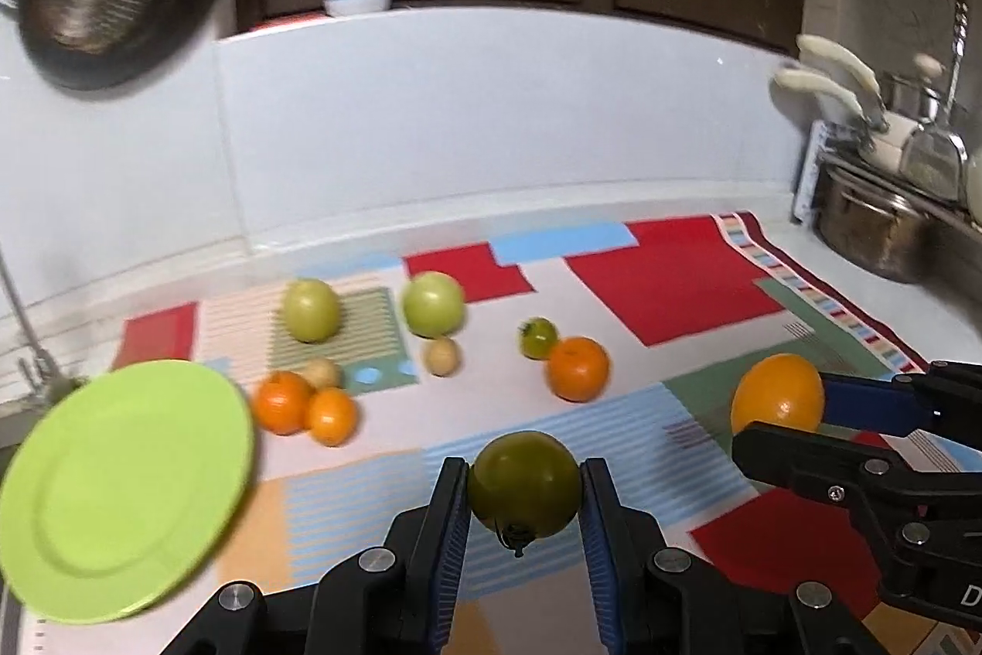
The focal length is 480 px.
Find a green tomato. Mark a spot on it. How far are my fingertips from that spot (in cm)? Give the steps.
Where the fingertips would meet: pixel (522, 474), depth ≈ 13.1 cm
Green tomato: pixel (432, 301), depth ≈ 33.8 cm
Ahead = object depth - fingertip depth = 33.8 - 13.1 = 20.7 cm
Right of the fingertips ≈ -6.5 cm
Down from the fingertips ≈ -7.0 cm
Total distance = sqrt(ahead^2 + right^2 + down^2) = sqrt(20.7^2 + (-6.5)^2 + (-7.0)^2) = 22.8 cm
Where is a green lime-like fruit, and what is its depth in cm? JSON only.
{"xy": [526, 479], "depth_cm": 10.6}
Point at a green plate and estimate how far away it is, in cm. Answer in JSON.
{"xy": [127, 482], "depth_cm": 21.6}
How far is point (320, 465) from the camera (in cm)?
25.3
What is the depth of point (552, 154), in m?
0.456
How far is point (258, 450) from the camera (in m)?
0.257
